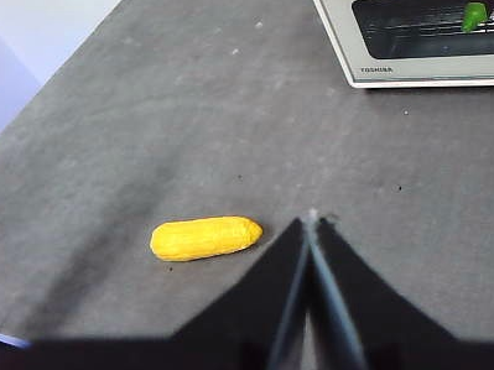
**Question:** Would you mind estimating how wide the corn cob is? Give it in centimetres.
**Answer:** 4.3 cm

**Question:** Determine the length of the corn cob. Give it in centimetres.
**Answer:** 13.1 cm

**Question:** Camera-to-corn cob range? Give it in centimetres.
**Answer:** 61.1 cm

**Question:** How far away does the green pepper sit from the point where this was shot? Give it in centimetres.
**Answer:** 58.3 cm

